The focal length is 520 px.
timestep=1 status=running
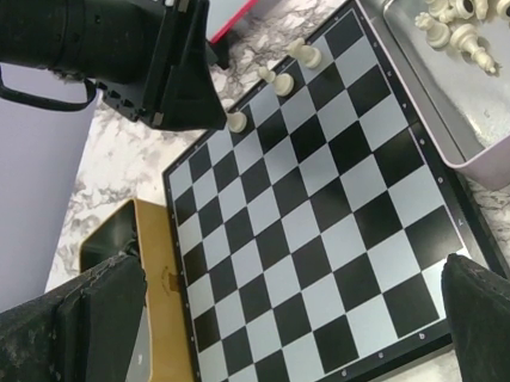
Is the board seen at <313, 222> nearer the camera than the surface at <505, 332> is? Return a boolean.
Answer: False
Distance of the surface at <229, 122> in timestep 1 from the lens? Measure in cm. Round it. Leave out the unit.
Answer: 48
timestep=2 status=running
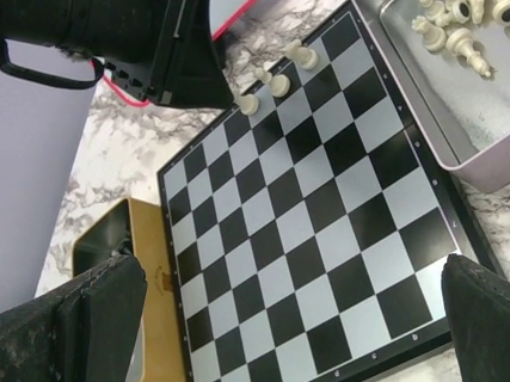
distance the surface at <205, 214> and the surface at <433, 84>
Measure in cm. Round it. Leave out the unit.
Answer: 24
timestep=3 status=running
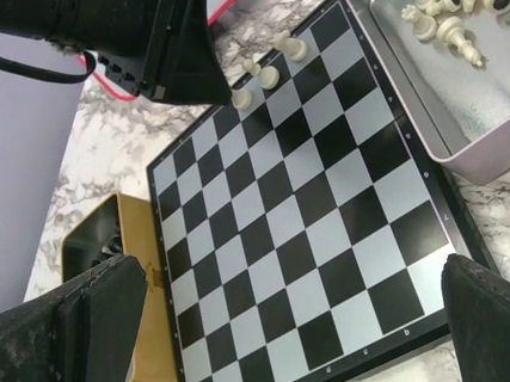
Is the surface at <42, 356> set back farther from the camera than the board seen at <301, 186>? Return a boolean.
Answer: False
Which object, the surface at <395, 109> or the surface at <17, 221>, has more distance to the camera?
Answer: surface at <17, 221>
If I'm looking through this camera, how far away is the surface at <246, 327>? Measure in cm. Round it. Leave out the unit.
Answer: 40
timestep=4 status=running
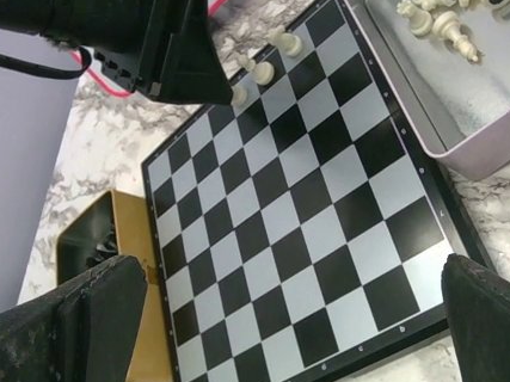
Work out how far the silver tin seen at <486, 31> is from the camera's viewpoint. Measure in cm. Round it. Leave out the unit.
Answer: 32
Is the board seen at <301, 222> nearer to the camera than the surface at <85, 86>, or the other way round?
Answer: board seen at <301, 222>
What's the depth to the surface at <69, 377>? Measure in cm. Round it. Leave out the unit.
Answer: 11
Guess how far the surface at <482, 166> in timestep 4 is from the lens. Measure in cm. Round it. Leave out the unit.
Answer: 29
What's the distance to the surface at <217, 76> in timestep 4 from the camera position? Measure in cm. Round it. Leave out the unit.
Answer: 41
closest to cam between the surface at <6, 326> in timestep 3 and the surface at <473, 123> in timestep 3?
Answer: surface at <6, 326> in timestep 3
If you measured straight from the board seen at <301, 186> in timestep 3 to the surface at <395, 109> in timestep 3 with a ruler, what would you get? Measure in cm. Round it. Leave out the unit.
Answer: 9
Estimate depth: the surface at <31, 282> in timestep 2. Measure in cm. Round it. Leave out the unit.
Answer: 80
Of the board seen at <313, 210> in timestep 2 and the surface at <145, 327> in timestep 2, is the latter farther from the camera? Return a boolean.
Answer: True
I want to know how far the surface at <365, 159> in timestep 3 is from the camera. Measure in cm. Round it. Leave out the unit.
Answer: 35
